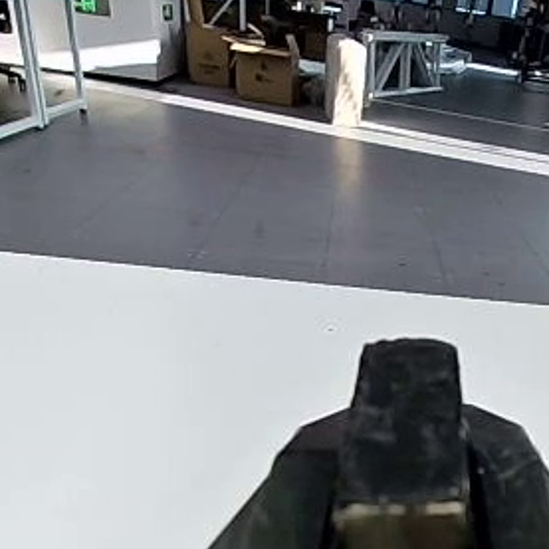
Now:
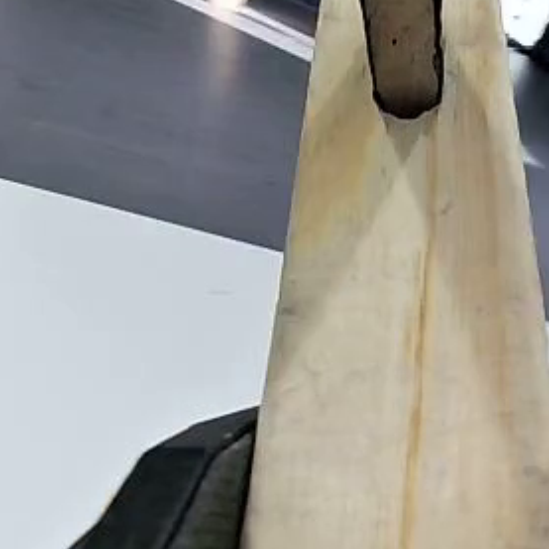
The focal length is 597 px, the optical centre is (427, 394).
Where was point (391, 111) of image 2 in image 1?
moved
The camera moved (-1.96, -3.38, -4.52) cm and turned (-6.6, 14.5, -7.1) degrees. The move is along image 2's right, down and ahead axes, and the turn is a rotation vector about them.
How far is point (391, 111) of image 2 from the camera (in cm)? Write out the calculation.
In image 1: it moved, so can't triangulate
Depth by eye ~ 10.5 cm
